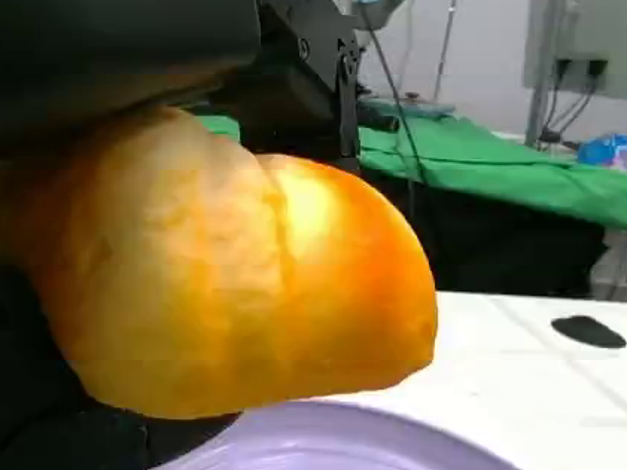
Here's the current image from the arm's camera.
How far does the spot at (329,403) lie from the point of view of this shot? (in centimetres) about 29.4 cm
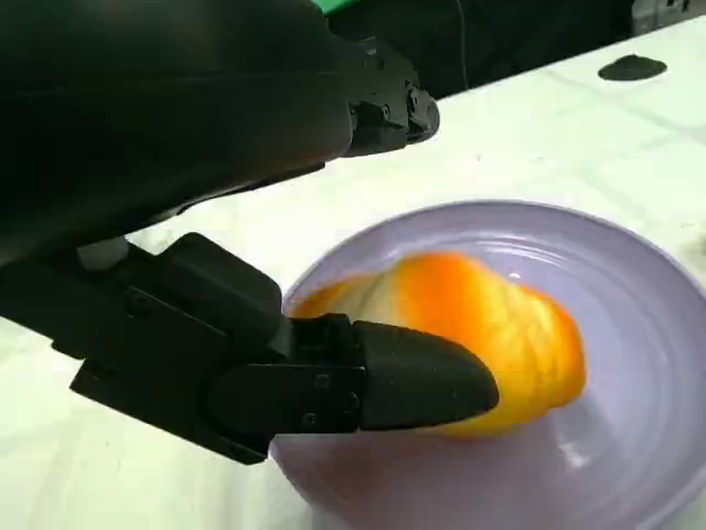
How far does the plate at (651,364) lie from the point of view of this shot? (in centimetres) about 19.1 cm
